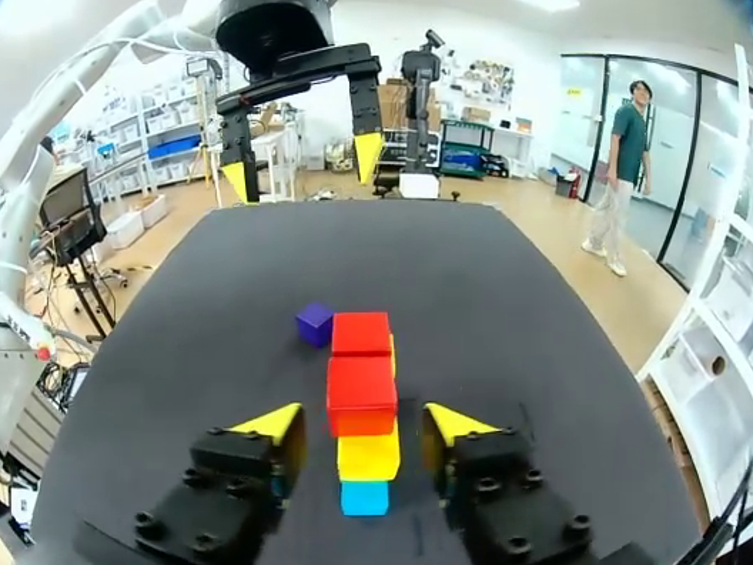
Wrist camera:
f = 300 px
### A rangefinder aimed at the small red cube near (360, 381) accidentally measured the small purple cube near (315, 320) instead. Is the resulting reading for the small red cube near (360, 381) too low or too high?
too high

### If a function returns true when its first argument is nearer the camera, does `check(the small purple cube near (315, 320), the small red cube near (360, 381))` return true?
no

